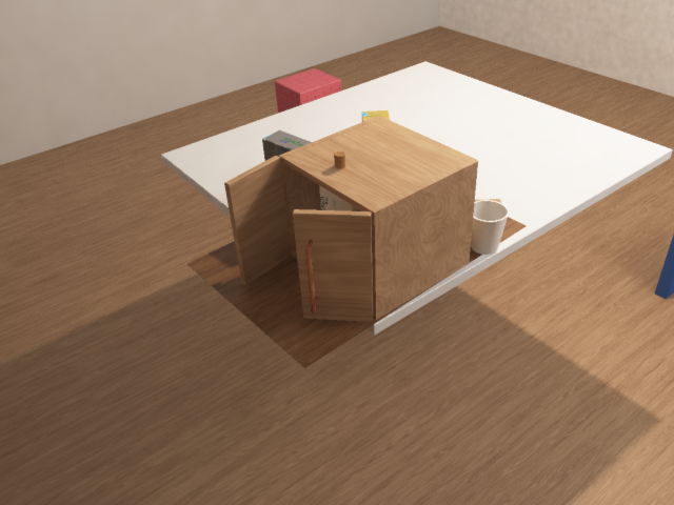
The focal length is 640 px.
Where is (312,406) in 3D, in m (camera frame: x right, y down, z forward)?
(-0.088, 0.550, 2.282)

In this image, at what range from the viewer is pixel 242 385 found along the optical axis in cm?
237.8

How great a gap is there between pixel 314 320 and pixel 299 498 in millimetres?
936

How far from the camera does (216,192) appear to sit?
1.735 metres

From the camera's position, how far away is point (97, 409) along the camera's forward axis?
231.8cm

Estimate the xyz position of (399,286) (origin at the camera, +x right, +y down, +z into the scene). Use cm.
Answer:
(12.7, 6.9, 129.5)

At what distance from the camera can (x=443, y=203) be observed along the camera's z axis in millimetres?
1264

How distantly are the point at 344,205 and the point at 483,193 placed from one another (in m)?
0.493

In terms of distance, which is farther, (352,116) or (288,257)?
(352,116)

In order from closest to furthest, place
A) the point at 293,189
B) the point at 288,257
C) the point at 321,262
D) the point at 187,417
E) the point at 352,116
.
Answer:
the point at 321,262
the point at 293,189
the point at 288,257
the point at 352,116
the point at 187,417

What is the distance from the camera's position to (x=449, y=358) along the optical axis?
243.9 centimetres

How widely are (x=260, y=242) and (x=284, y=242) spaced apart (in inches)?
3.10

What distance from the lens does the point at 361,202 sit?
1.171 meters

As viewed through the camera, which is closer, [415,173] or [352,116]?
[415,173]

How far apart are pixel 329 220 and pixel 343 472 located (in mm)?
1188

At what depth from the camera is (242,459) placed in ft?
6.949

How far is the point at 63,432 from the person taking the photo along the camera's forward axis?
224.1 centimetres
